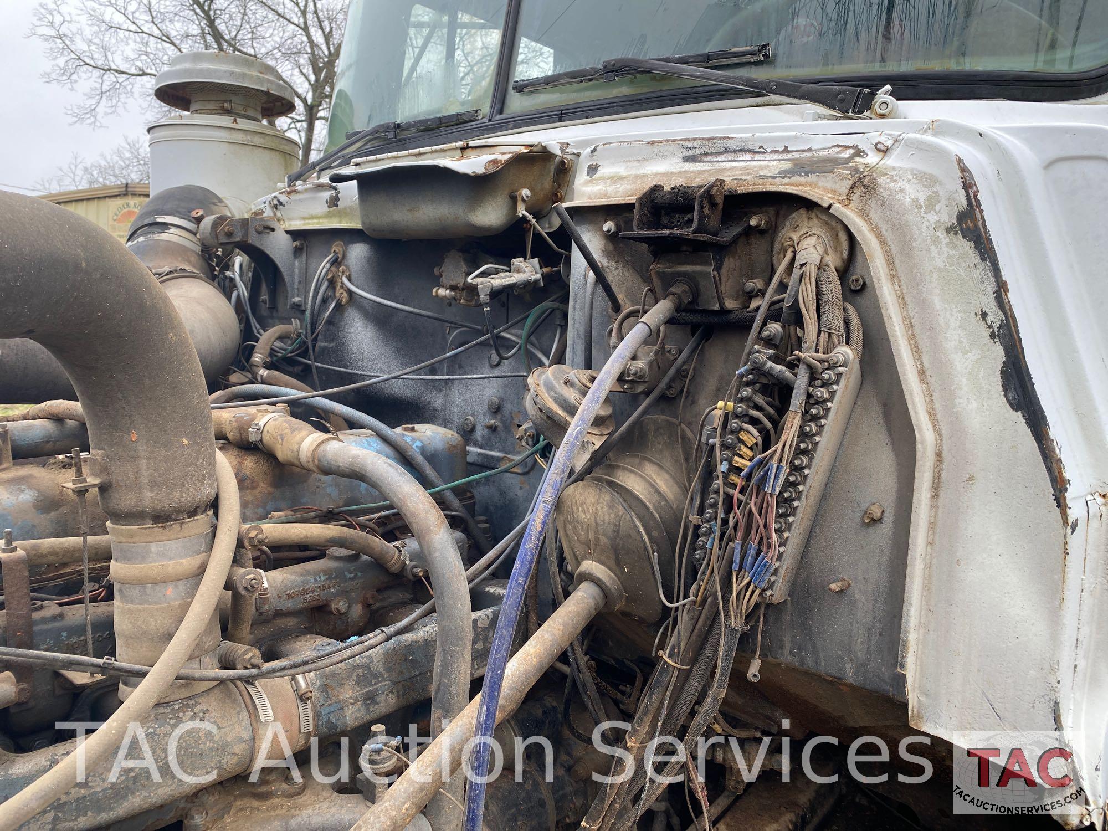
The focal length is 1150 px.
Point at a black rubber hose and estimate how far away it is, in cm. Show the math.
Position in the image: (435, 563)
Endpoints: (367, 450), (466, 702)
Apparent span = √((466 − 367)² + (702 − 450)²) = 271 px
Physical span ≈ 38.0 cm
Distance = focal length × physical span ÷ apparent span = 1150 × 38.0 ÷ 271 = 161.3 cm
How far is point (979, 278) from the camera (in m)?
1.435
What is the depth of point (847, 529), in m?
1.519
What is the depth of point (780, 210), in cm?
155.9
